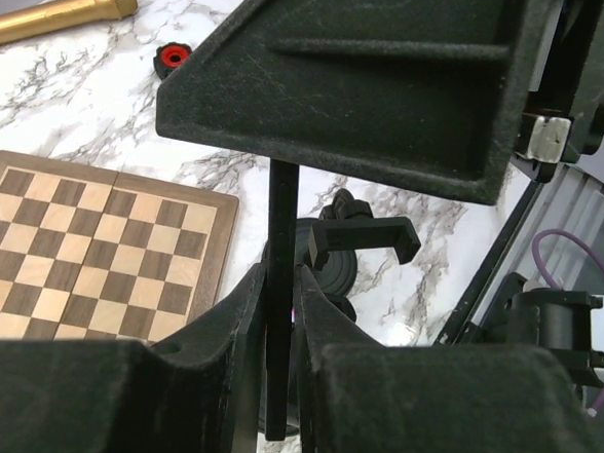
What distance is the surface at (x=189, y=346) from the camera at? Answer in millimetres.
75 millimetres

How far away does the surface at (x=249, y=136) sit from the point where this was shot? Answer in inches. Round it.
4 inches

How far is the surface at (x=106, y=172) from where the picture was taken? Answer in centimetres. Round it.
46 centimetres

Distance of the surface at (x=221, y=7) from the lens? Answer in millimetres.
617 millimetres

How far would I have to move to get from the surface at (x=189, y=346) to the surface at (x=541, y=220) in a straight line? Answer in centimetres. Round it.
58 centimetres

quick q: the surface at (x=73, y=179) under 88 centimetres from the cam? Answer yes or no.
yes

